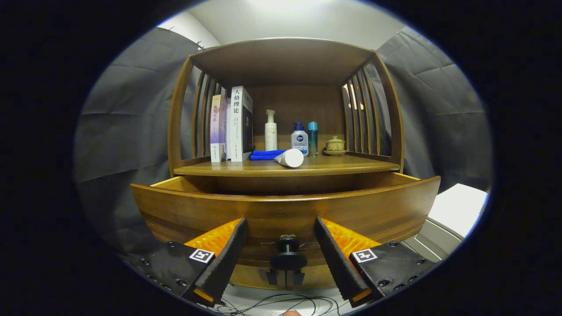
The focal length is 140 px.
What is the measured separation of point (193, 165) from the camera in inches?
13.44

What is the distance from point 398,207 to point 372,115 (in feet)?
1.13

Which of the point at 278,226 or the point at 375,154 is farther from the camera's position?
the point at 375,154

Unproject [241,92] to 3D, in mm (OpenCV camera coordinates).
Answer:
(-136, -255, 385)

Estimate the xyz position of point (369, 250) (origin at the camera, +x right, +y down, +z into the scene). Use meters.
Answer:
(0.055, 0.064, 0.064)

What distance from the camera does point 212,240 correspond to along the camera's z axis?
91 mm

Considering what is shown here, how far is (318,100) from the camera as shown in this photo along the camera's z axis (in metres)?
0.59

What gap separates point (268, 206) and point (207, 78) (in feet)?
1.79

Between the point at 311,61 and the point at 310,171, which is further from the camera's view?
the point at 311,61

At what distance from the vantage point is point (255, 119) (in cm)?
59.5

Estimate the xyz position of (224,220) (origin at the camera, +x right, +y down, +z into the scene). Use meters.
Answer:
(-0.068, 0.074, 0.141)

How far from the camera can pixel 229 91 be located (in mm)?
571

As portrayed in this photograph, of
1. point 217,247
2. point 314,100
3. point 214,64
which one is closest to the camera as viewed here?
point 217,247

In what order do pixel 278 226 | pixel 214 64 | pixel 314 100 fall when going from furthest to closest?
1. pixel 314 100
2. pixel 214 64
3. pixel 278 226

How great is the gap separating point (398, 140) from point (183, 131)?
1071 mm

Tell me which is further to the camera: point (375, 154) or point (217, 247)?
point (375, 154)

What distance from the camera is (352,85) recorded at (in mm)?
451

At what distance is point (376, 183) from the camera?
0.32 m

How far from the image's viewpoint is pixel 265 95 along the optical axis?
585 mm

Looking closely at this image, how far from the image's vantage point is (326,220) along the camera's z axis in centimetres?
13.5

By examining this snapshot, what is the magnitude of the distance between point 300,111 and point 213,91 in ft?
1.25

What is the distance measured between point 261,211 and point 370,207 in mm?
127

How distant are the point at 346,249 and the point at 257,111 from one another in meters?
0.64
